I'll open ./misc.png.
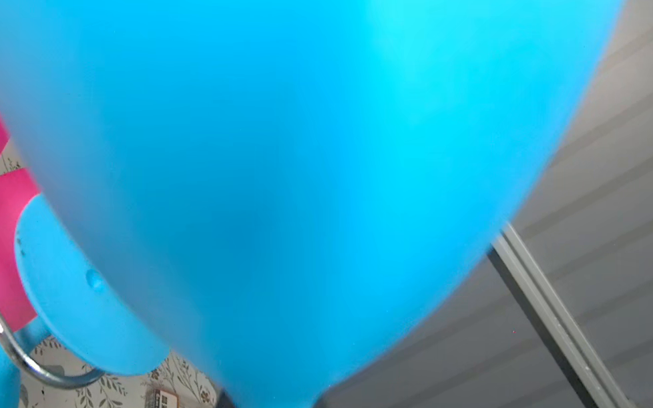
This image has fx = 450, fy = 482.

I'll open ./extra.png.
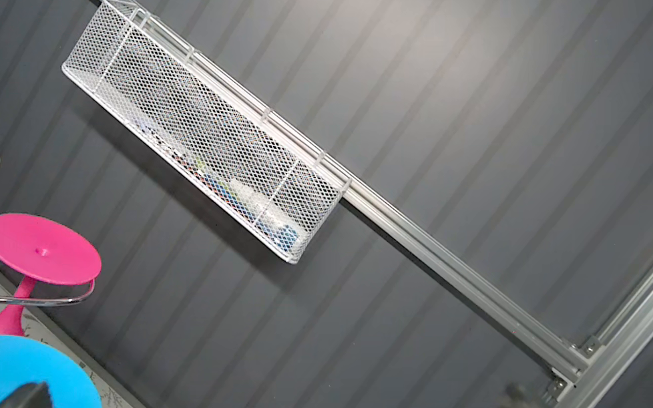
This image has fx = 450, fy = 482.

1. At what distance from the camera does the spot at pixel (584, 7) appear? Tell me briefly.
Its depth is about 598 mm.
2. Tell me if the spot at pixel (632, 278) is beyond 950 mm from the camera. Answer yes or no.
no
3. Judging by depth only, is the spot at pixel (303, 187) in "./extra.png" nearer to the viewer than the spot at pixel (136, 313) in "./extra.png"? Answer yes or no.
yes
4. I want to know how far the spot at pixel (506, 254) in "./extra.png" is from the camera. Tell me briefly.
Close to 656 mm.
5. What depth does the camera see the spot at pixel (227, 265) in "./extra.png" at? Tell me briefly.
The depth is 691 mm.
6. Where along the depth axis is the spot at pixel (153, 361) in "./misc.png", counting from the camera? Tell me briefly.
Maybe 169 mm.
